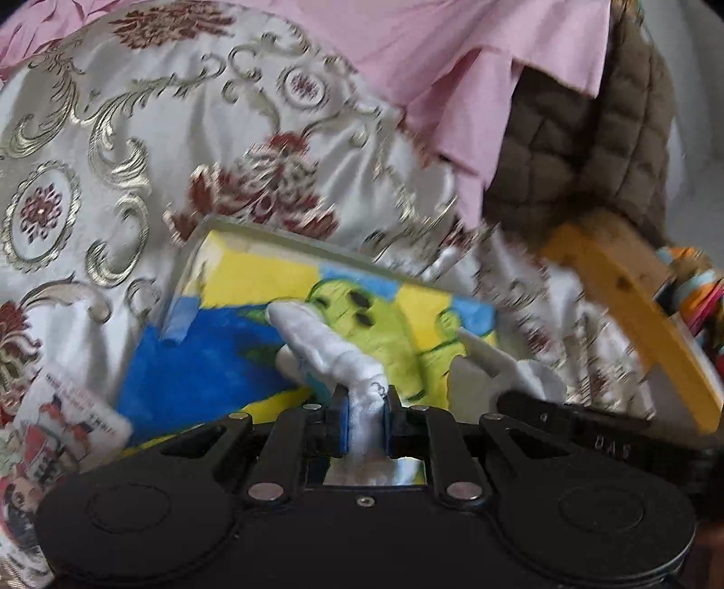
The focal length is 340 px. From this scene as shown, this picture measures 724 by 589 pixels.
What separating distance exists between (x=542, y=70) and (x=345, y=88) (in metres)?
0.398

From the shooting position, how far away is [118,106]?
18.6 centimetres

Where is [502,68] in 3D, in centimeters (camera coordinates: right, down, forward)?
(23.6, -42.1, 43.9)

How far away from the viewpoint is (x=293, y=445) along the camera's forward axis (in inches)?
3.10

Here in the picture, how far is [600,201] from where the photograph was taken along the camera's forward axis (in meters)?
0.477

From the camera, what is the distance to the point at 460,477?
2.53 inches

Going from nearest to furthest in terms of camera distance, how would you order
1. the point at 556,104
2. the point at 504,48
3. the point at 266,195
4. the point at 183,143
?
the point at 183,143 → the point at 266,195 → the point at 504,48 → the point at 556,104

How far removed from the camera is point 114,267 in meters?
0.201

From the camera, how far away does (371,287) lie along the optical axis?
0.340m

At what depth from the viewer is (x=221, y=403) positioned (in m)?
0.189

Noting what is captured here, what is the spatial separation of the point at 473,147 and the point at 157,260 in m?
0.492

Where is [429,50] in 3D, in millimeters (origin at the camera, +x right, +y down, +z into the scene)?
(140, -584, 580)

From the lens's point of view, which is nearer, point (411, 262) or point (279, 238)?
point (279, 238)

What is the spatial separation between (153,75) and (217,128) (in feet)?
0.297

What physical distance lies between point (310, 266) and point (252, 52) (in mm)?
261

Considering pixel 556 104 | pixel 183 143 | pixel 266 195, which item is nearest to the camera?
pixel 183 143

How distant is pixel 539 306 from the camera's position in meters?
0.409

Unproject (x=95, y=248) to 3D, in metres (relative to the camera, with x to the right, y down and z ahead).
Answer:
(-0.200, -0.047, 0.187)

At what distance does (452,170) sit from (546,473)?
53.6 centimetres

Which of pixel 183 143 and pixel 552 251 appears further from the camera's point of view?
pixel 552 251

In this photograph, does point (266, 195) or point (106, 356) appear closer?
point (106, 356)

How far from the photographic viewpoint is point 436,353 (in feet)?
1.087

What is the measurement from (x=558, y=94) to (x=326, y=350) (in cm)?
65.5
